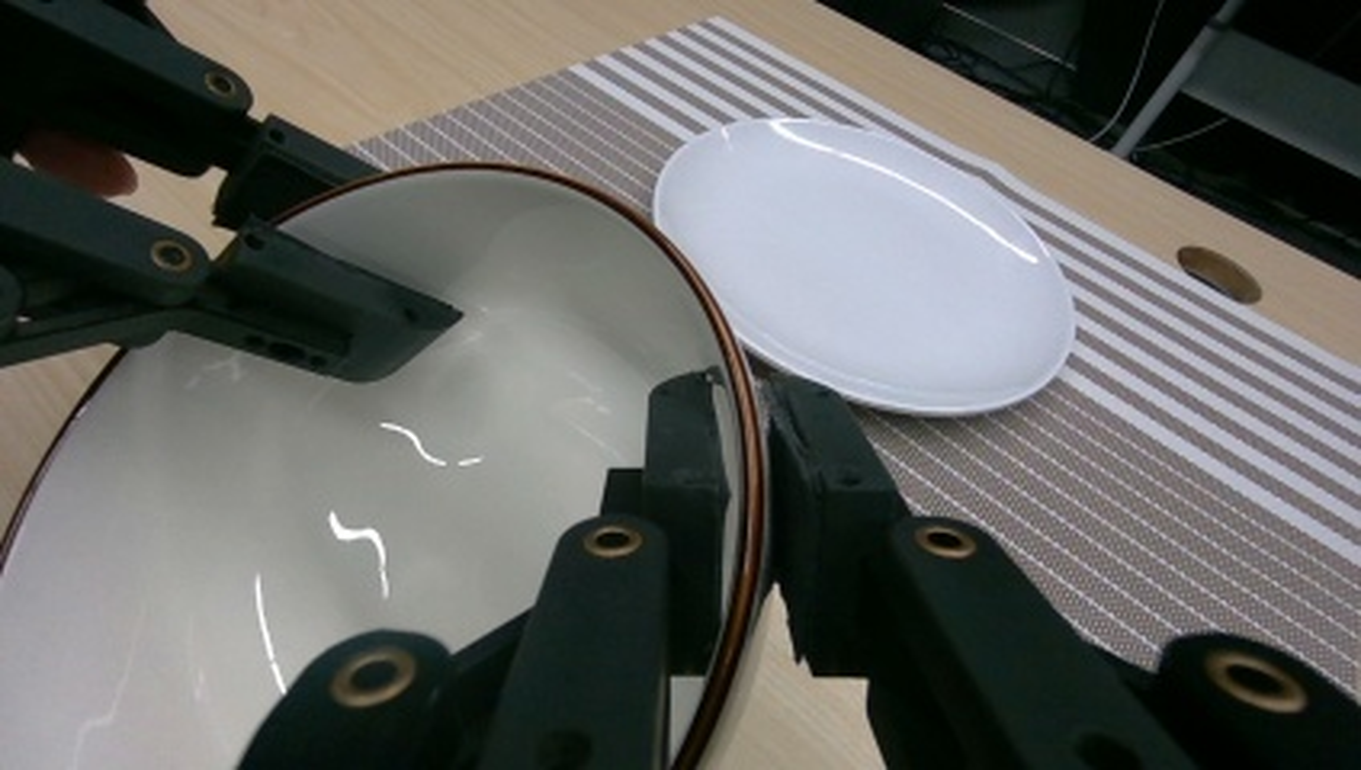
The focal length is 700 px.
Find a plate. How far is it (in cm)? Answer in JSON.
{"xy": [868, 261], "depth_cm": 33.5}
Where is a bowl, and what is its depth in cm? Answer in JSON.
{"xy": [399, 530], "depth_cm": 14.9}
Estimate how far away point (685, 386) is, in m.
0.10
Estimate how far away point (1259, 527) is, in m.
0.28
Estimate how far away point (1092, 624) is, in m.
0.24
